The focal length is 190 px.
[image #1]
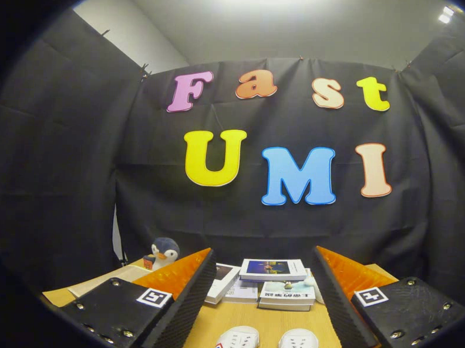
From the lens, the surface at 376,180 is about 74.8 cm away.
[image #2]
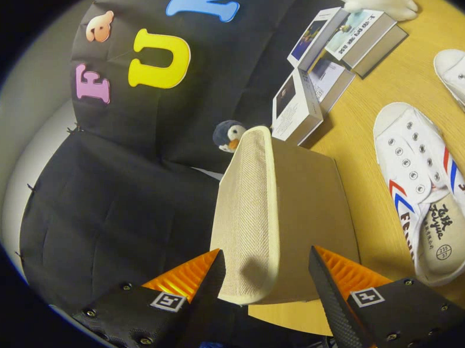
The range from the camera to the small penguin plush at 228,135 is 52.5 cm.
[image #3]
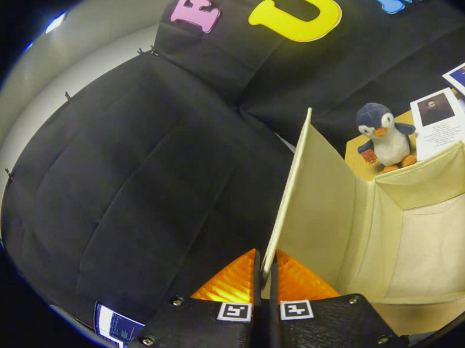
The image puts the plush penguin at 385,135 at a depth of 36.2 cm.
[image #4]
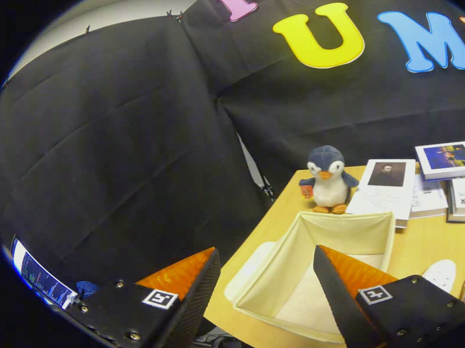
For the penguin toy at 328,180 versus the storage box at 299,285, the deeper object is the penguin toy.
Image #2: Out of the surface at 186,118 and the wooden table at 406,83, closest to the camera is the wooden table at 406,83.
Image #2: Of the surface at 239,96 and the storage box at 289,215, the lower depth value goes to the storage box at 289,215.
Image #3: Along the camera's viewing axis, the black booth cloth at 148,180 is 72.7 cm out.
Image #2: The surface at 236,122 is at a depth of 53.6 cm.
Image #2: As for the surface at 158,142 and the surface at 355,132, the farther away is the surface at 158,142.
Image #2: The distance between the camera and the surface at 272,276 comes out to 14.3 cm.
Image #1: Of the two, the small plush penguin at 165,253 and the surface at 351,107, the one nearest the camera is the small plush penguin at 165,253.
